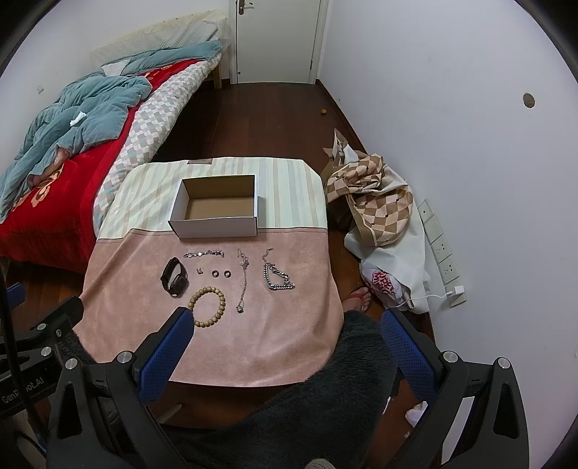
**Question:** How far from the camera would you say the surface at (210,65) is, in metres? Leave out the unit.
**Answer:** 1.185

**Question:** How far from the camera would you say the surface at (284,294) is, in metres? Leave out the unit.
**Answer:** 0.411

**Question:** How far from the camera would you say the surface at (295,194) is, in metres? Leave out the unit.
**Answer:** 0.532

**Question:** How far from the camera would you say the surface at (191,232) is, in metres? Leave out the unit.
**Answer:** 0.435

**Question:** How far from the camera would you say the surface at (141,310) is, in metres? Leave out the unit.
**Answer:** 0.363

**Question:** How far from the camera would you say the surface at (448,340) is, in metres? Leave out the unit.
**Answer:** 0.625

